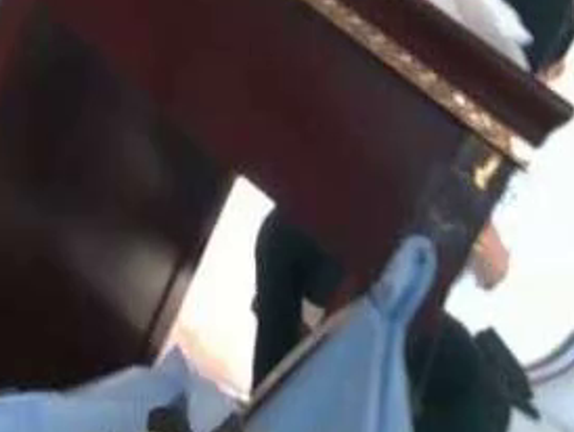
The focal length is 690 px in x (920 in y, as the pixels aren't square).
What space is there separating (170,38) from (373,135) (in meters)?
0.190

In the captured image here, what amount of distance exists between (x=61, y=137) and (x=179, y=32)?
0.254 m

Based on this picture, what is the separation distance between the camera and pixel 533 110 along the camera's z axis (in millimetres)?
554

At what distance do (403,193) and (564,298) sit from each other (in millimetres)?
2403

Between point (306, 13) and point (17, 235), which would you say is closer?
point (306, 13)

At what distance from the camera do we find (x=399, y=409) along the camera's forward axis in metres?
0.544

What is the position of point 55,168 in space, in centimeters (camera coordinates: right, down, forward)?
(-28.6, -4.4, 80.4)

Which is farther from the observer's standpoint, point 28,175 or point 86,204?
point 86,204

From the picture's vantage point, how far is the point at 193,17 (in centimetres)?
60.7

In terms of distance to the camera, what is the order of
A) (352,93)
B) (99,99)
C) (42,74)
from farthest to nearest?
(99,99)
(42,74)
(352,93)

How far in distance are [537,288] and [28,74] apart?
2.454 meters

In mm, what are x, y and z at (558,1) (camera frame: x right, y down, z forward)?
(465, -286, 1308)

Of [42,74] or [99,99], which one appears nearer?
[42,74]

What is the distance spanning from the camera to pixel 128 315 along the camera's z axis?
129.8cm

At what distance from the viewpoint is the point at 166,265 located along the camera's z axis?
1412 mm

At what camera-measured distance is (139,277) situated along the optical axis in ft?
4.189

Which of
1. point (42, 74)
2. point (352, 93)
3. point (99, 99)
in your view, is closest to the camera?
point (352, 93)

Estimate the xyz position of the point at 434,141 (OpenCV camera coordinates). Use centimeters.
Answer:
(11.3, -4.5, 57.4)

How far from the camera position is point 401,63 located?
57.5cm

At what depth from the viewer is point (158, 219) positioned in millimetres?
1257

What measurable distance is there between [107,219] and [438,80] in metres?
0.604

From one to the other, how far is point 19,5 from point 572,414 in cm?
241.8

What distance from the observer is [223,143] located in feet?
1.986
